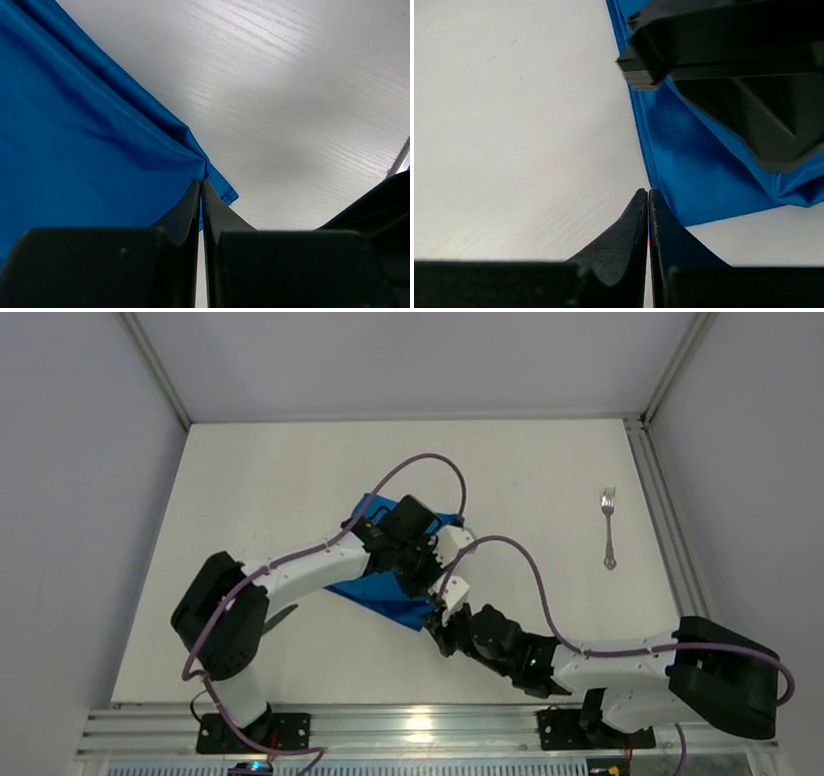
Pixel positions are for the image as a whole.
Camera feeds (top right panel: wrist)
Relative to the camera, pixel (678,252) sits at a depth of 89 mm.
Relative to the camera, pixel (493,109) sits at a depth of 273 mm.
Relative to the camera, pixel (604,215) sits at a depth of 233 mm.
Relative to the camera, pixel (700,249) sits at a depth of 91 mm.
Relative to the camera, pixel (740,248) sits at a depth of 214 mm.
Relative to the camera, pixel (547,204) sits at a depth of 241 mm.
